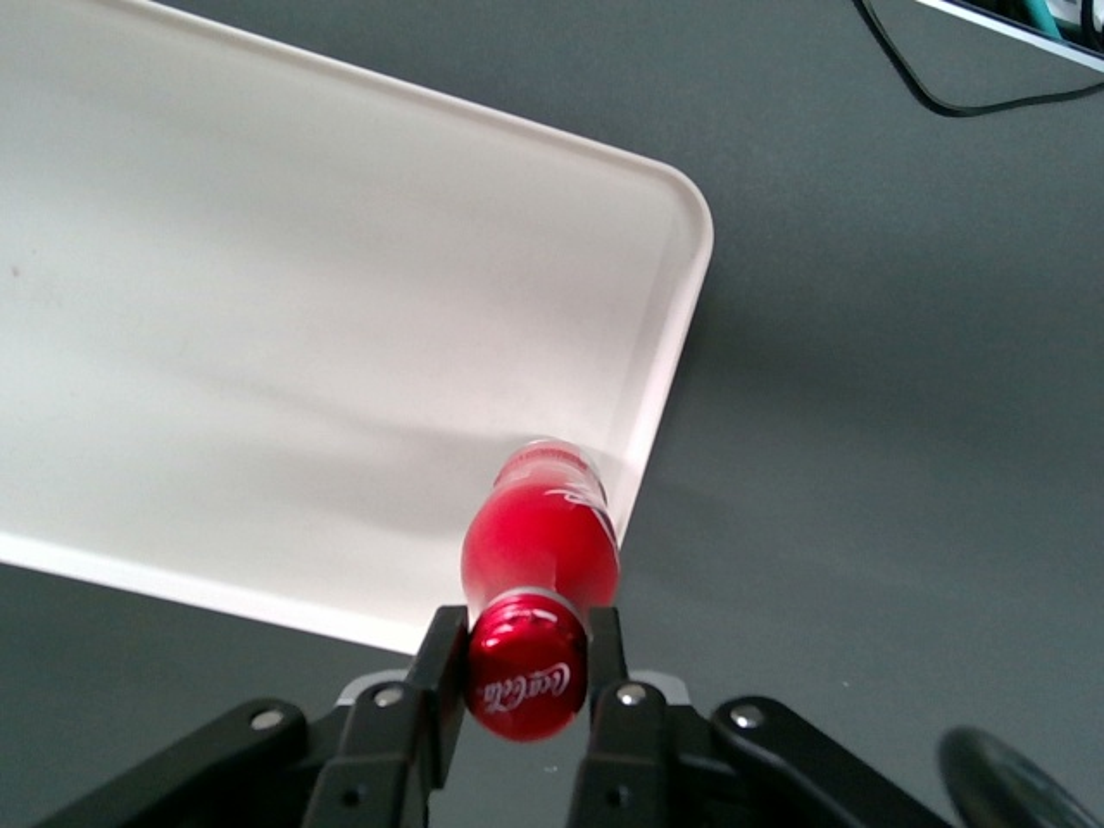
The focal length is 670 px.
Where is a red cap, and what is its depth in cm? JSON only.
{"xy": [526, 647], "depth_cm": 13.3}
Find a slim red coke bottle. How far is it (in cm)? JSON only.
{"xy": [539, 564], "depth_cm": 16.8}
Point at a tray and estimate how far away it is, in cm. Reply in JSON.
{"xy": [304, 283], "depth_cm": 30.5}
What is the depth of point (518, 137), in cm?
30.1
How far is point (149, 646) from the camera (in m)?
0.330
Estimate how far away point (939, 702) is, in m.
0.371
